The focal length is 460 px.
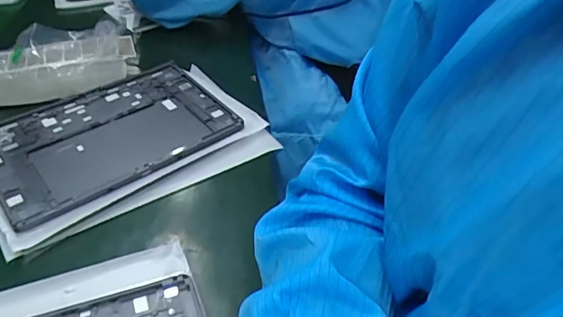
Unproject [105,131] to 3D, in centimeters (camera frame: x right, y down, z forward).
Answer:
(-20.1, -3.1, 52.2)

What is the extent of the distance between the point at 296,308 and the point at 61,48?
0.481 meters

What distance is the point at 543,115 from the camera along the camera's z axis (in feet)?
0.585

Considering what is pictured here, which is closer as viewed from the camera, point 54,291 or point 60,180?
point 54,291

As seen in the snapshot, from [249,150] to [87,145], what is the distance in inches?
7.02

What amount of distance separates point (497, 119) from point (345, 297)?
13.7 centimetres

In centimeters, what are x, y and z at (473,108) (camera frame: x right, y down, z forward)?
(8.1, -2.1, 19.9)

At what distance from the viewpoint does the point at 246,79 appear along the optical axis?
2.839 ft

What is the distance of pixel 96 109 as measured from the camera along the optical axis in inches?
21.79

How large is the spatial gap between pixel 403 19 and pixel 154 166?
11.92 inches

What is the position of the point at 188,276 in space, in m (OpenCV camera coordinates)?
(-0.077, 0.097, 0.382)

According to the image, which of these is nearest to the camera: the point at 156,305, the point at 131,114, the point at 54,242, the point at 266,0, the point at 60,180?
the point at 156,305

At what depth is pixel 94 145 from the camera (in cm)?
50.0

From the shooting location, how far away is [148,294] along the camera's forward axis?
37.1 cm

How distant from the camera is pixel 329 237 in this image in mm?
289

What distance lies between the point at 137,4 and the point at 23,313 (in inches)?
21.78

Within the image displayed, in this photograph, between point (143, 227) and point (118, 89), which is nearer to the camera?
point (143, 227)

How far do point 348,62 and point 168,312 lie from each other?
0.614m

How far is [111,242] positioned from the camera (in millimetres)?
416

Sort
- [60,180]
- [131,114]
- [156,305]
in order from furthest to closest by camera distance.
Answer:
1. [131,114]
2. [60,180]
3. [156,305]

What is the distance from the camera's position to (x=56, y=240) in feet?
1.340

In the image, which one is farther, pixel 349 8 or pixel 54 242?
pixel 349 8

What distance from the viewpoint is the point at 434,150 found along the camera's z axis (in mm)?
216
